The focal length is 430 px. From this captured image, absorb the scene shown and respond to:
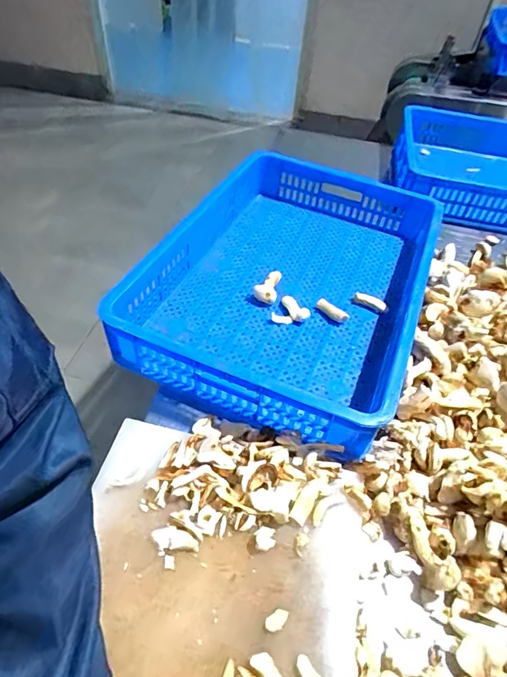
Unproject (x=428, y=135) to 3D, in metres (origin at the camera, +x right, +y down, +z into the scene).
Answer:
(0.412, -0.478, 1.013)

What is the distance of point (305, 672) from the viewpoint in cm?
40.0

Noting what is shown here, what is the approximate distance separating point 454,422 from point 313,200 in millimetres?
571

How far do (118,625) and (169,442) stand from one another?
19.6 centimetres

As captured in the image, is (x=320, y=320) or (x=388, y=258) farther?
(x=388, y=258)

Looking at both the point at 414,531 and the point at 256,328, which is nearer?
the point at 414,531

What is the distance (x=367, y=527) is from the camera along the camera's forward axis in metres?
0.513

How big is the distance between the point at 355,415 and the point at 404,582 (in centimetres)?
18.8

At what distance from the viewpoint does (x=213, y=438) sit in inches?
21.70

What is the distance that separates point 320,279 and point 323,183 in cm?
23.5

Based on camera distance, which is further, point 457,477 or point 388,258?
point 388,258

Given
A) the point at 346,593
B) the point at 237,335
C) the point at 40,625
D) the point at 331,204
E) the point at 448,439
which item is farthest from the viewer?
the point at 331,204

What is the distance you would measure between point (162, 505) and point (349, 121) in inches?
79.55

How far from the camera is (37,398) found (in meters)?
0.283

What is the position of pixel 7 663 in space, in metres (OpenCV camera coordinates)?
(-0.161, 0.212, 0.282)

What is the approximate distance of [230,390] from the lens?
57.5 centimetres

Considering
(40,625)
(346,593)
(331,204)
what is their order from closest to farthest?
(40,625) → (346,593) → (331,204)

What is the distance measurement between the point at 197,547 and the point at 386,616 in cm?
21.3

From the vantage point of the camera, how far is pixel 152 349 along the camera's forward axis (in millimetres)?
584

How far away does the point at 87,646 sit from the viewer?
0.301 metres

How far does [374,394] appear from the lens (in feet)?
1.999

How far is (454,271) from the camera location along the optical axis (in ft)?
2.550

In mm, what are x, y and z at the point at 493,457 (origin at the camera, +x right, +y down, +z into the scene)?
(288, 143, 518)
